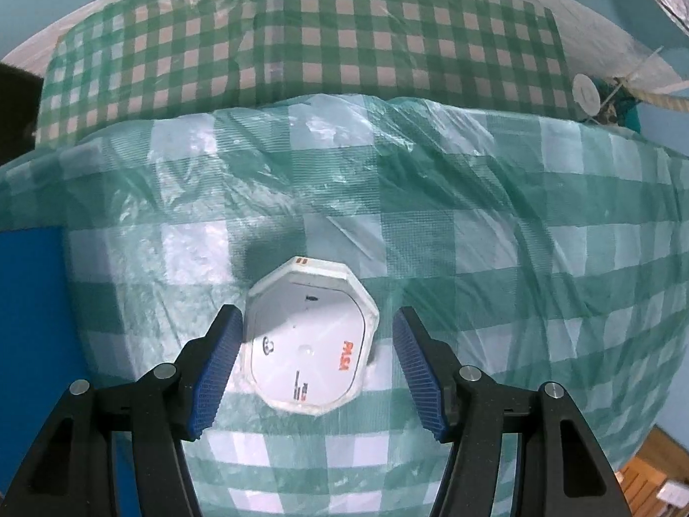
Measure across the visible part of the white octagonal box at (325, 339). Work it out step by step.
Real size ≈ 5.1 cm
Endpoints: (244, 326), (371, 347)
Size in the image = √((371 − 244)² + (347 − 326)²) = 129 px
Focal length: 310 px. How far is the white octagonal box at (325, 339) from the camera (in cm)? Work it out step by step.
Distance from the camera = focal length × real size / size in the image = 310 × 5.1 / 129 = 12.3 cm
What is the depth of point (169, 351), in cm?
14.1
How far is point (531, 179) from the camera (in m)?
0.125
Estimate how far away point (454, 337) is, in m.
0.135
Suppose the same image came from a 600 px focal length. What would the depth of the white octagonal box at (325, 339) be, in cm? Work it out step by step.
Distance from the camera = focal length × real size / size in the image = 600 × 5.1 / 129 = 23.7 cm
